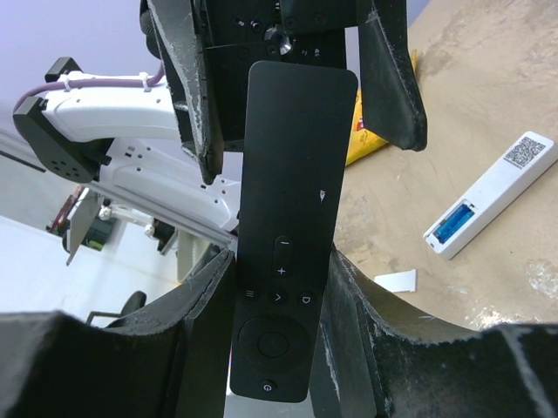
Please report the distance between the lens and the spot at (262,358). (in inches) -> ~6.1 inches
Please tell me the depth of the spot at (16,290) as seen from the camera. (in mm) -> ~2181 millimeters
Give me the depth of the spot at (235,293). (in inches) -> ~5.7 inches
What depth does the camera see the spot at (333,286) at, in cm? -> ~13.7 centimeters
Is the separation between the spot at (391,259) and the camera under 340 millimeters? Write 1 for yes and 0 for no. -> 0
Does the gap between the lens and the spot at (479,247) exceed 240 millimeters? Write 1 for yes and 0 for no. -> 1
